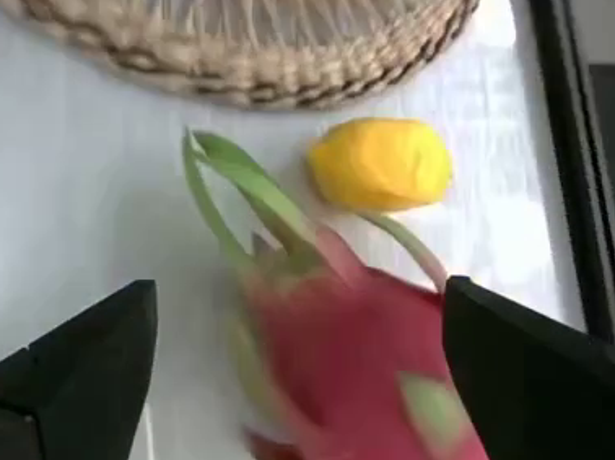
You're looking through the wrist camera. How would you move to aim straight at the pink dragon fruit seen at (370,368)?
2.5 centimetres right, 5.2 centimetres down

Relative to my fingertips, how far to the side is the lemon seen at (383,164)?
4.1 centimetres right

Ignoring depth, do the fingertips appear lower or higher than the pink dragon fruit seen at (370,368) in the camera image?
higher

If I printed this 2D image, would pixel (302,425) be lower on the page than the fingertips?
yes

